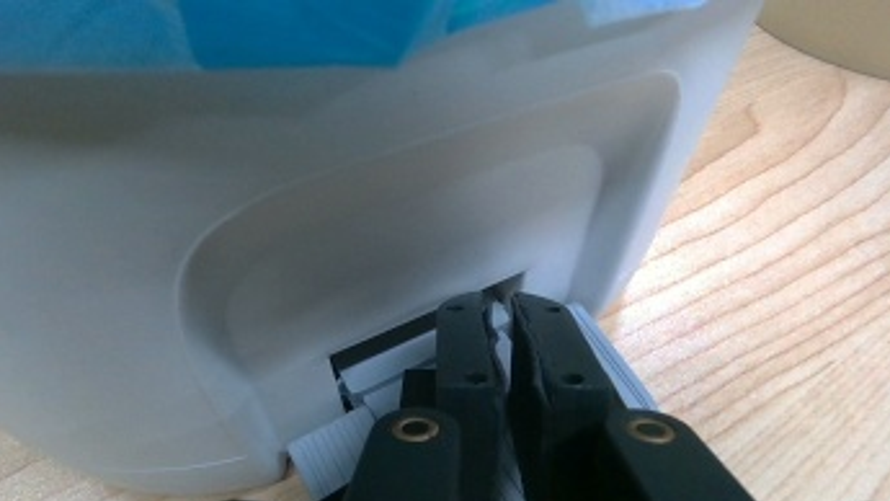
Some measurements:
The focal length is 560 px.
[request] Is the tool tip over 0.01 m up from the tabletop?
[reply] Yes
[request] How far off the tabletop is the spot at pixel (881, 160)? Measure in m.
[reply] 0.000 m
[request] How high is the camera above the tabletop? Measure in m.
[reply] 0.113 m
